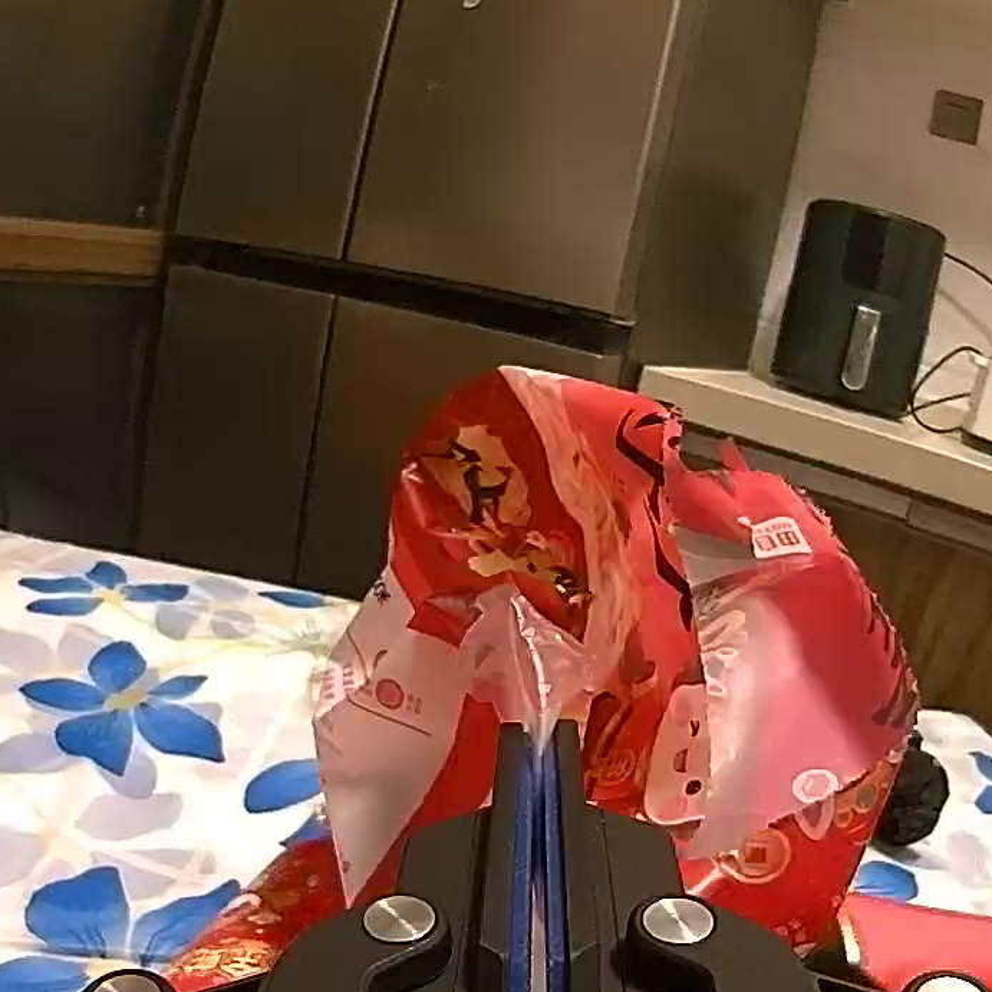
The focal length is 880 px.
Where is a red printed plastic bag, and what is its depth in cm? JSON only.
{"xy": [721, 653], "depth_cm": 14.1}
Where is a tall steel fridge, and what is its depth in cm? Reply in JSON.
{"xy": [514, 58], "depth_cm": 87.2}
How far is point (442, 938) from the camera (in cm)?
7.9
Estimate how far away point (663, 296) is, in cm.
100.6
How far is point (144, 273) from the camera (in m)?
1.184
